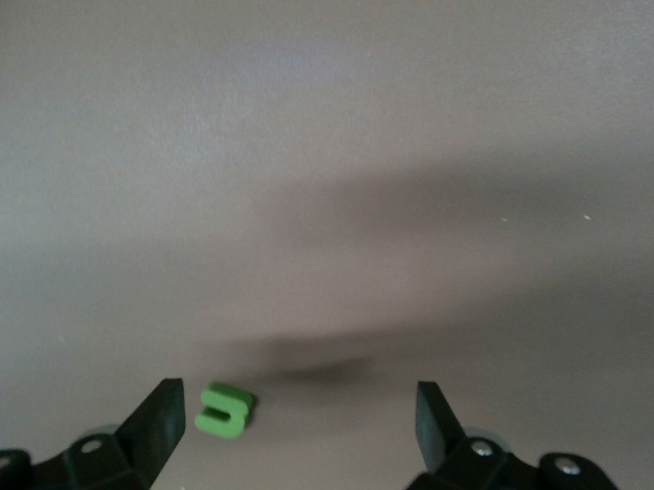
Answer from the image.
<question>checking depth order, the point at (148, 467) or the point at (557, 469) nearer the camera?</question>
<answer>the point at (557, 469)</answer>
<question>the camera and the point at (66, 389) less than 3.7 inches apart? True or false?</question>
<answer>false</answer>
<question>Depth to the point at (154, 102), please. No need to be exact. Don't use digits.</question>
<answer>seven inches</answer>
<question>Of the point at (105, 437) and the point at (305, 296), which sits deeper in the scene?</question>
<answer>the point at (305, 296)</answer>
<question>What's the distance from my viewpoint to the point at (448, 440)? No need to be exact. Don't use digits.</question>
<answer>four inches</answer>
